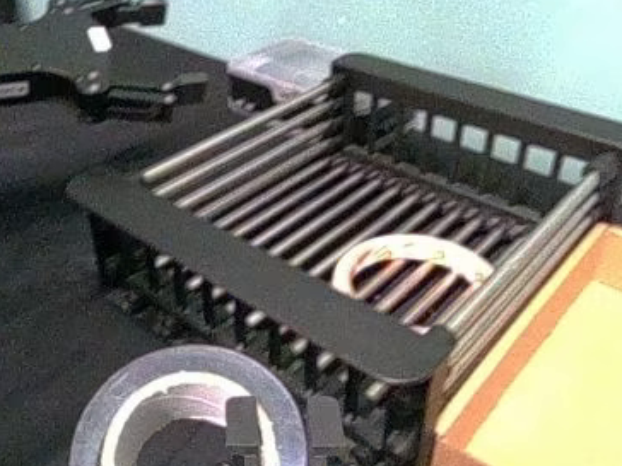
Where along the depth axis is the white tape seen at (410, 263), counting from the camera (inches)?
The depth is 16.7 in.
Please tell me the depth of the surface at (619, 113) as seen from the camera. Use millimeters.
Roughly 490 mm from the viewpoint.
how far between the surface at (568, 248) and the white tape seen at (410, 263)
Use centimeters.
About 9.1 cm, straight-line.
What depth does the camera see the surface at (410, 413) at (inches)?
Somewhere near 10.6 in.
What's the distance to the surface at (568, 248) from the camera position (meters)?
0.383 m or so.
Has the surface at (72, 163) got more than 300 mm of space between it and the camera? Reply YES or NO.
YES
